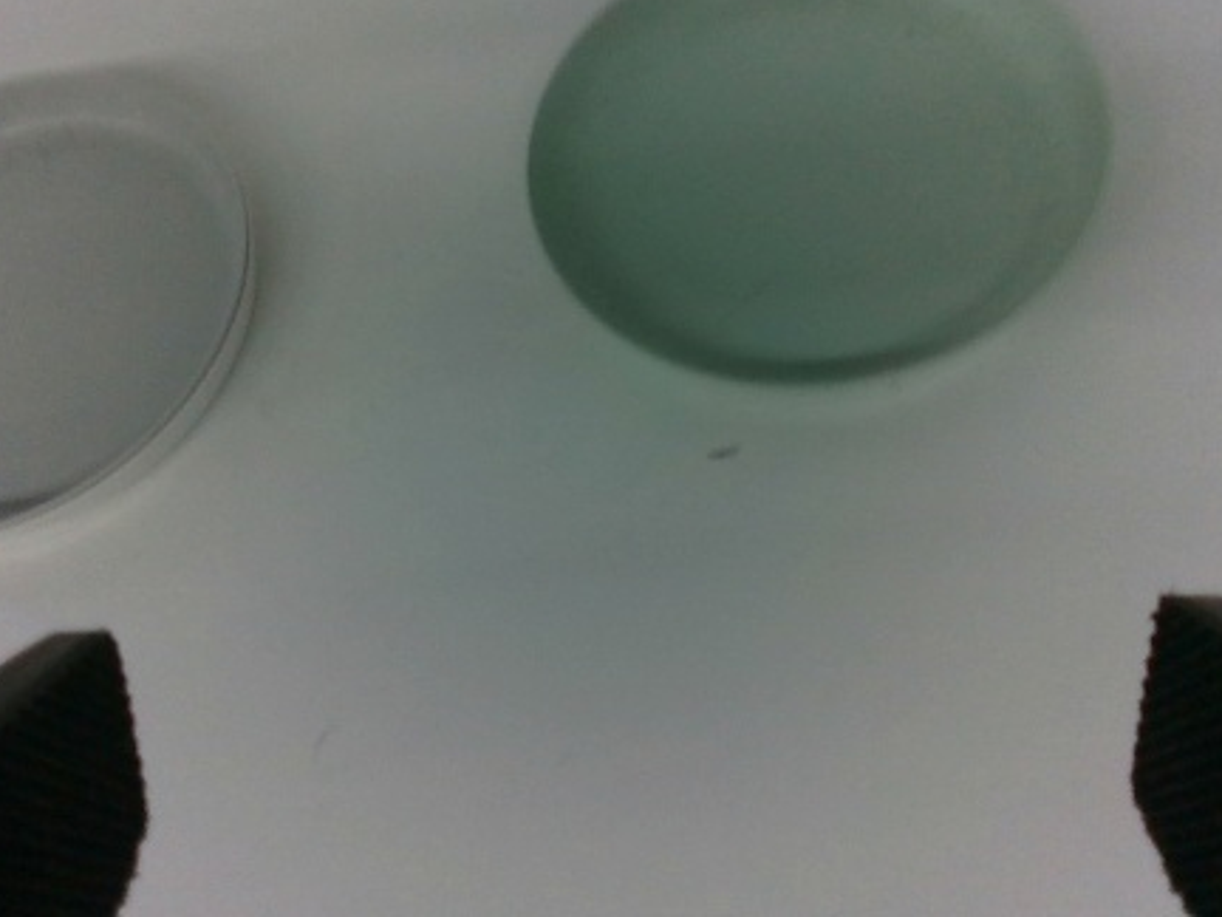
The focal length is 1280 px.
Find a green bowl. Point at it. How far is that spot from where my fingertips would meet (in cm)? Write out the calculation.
Where the fingertips would meet: at (654, 759), depth ≈ 11.9 cm
Green bowl: at (821, 151), depth ≈ 43.3 cm
Forward = object depth - fingertip depth = 43.3 - 11.9 = 31.4 cm
Right of the fingertips ≈ 7.6 cm
Down from the fingertips ≈ -12.1 cm
Total distance = sqrt(forward^2 + right^2 + down^2) = sqrt(31.4^2 + 7.6^2 + (-12.1)^2) = 34.5 cm
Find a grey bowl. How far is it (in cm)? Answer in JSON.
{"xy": [1, 324], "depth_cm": 46.1}
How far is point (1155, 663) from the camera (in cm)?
12.3
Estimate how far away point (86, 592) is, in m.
0.408
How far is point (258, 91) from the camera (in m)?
0.500
